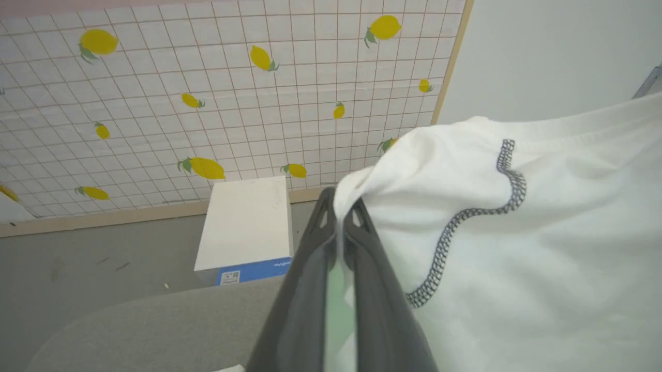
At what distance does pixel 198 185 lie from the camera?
0.778 metres

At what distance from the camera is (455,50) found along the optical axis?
0.626 m

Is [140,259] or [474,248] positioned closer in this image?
[474,248]

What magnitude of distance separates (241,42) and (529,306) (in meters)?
0.615

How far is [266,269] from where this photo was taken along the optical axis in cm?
58.9

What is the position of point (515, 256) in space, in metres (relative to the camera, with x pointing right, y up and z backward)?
(0.112, -0.048, -0.149)

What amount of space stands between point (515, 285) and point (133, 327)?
0.412 meters

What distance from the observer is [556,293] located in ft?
0.496

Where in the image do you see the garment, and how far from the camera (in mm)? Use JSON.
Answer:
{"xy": [517, 248], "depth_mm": 149}

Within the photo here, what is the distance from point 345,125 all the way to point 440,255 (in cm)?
61.3

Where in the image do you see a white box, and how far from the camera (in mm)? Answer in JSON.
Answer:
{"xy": [249, 222], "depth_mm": 680}

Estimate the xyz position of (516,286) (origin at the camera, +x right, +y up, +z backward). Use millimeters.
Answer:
(113, -66, -149)

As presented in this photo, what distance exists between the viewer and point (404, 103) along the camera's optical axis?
70.7 cm

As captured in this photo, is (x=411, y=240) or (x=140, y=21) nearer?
(x=411, y=240)

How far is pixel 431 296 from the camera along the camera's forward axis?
13.6 cm

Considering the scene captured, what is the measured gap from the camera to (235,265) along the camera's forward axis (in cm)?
59.2

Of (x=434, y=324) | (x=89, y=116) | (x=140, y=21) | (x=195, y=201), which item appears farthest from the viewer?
(x=195, y=201)

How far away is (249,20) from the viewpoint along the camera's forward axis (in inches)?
20.06

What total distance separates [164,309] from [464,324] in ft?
1.179
